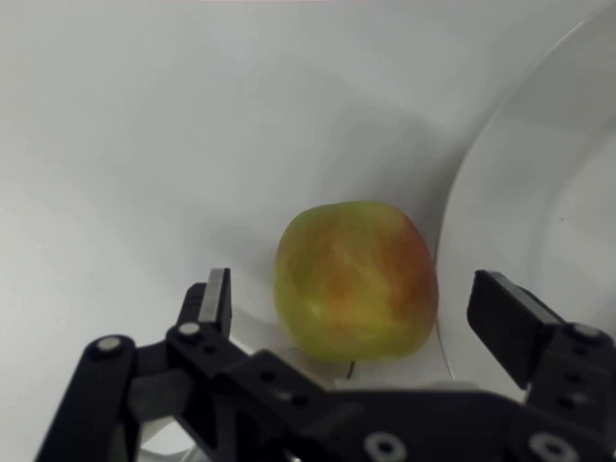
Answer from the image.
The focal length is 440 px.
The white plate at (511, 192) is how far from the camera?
The distance from the camera to the white plate at (511, 192) is 20.1 cm.
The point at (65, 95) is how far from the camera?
The distance from the camera to the point at (65, 95) is 23.2 cm.
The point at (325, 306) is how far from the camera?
The distance from the camera to the point at (325, 306) is 17.0 cm.
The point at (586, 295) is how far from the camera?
The distance from the camera to the point at (586, 295) is 21.0 cm.
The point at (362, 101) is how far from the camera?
The distance from the camera to the point at (362, 101) is 21.4 cm.
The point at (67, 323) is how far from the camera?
The distance from the camera to the point at (67, 323) is 25.6 cm.
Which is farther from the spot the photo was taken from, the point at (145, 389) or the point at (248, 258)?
Between the point at (145, 389) and the point at (248, 258), the object deeper in the scene is the point at (248, 258).
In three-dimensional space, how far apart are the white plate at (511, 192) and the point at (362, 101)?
The 3D distance between the white plate at (511, 192) and the point at (362, 101) comes to 7.7 cm.
